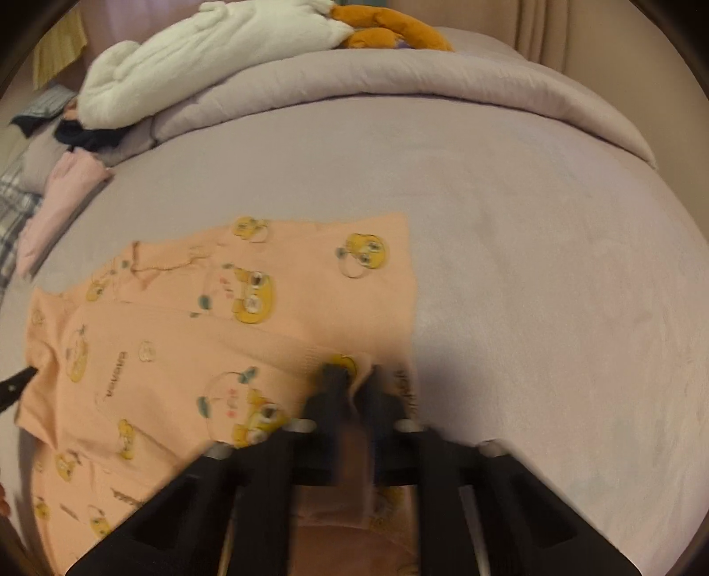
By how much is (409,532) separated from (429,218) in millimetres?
183

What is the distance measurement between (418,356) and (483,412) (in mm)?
43

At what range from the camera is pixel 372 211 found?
7.25 inches

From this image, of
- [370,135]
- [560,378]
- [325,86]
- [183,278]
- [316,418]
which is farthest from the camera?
[325,86]

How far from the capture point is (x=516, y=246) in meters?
0.160

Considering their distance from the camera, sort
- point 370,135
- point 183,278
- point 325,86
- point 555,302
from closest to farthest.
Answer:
point 555,302 → point 183,278 → point 370,135 → point 325,86

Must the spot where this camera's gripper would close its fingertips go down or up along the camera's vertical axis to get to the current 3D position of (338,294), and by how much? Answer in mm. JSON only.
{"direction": "up", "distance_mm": 41}

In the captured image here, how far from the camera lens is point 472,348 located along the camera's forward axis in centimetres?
12.8

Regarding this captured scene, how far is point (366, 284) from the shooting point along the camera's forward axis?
0.445 ft

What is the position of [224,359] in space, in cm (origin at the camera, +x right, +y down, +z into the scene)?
(-6.6, 2.8, 12.7)

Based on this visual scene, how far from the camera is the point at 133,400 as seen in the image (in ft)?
0.374

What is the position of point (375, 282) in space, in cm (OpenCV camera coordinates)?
(1.1, -1.1, 13.5)

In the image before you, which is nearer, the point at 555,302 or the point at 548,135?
the point at 555,302

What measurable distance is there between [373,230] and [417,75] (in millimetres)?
335

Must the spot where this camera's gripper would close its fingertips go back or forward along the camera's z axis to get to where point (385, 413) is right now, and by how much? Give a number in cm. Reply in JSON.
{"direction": "back", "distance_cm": 4.0}

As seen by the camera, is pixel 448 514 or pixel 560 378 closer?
pixel 448 514

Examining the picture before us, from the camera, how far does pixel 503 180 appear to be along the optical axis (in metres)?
0.200

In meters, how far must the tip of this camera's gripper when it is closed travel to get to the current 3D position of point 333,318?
0.032

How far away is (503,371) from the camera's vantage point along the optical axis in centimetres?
11.9

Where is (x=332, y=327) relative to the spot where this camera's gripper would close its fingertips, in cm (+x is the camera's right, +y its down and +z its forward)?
(-1.2, -2.6, 0.2)

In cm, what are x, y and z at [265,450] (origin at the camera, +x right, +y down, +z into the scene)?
(-2.5, 4.2, 6.8)

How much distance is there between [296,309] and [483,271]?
0.110m

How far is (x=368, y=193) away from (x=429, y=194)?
0.155ft

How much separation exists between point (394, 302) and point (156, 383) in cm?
14.0

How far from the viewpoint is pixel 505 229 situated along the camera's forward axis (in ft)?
0.553

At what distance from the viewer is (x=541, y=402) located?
0.108 m

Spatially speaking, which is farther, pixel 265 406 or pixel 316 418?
pixel 265 406
